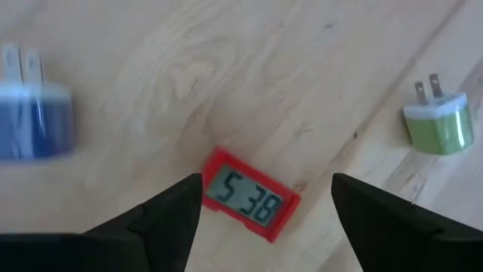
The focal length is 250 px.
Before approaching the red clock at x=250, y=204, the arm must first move 6 millimetres to the left and 32 millimetres down.
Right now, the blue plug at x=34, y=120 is 106 millimetres from the gripper tips.
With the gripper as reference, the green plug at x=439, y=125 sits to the right.
